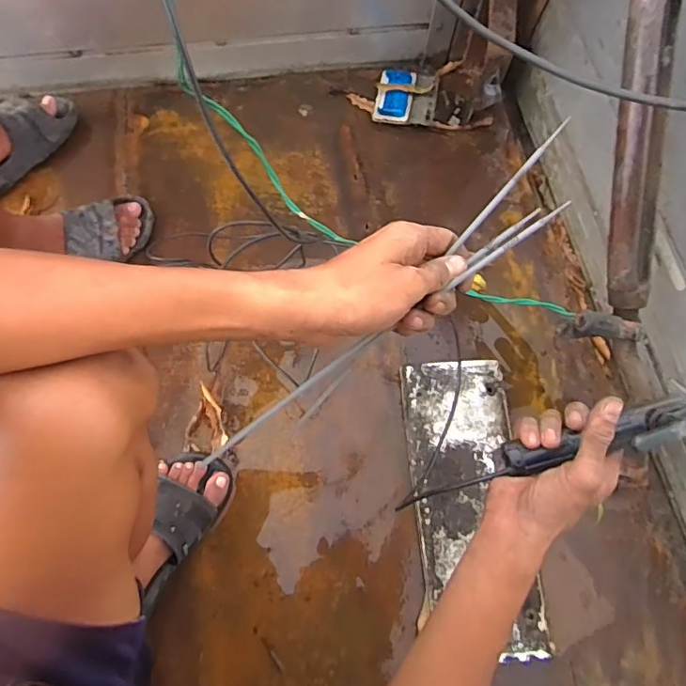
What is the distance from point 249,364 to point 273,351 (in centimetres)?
4.1

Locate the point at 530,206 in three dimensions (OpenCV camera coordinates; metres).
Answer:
(0.326, -0.238, 0.909)

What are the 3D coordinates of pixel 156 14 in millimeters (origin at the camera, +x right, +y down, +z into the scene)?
(-324, -571, 909)

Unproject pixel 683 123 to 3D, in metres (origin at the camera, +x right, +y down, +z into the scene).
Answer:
(0.417, -0.268, 0.640)

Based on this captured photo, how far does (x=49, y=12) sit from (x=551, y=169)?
89.0 cm

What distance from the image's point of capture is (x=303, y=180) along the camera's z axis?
925 mm

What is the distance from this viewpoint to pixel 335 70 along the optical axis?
1008 millimetres

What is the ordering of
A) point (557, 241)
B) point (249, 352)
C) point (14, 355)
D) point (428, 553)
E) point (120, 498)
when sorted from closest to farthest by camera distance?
point (14, 355) → point (120, 498) → point (428, 553) → point (249, 352) → point (557, 241)

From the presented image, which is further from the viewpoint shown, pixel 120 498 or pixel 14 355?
pixel 120 498

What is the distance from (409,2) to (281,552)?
929 millimetres

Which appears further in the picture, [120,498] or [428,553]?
[428,553]

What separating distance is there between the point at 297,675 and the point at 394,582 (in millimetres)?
161

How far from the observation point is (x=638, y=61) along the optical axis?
55.0 centimetres

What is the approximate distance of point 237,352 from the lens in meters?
0.789

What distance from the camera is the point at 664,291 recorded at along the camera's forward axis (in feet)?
2.304

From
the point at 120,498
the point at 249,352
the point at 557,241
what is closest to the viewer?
the point at 120,498

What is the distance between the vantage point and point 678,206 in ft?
2.167

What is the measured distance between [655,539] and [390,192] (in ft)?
2.177

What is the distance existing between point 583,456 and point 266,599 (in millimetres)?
478

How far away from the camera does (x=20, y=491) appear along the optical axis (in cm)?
30.1

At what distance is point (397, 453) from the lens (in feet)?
2.458

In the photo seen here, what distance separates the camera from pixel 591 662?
650 millimetres

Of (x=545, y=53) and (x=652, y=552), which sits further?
(x=545, y=53)
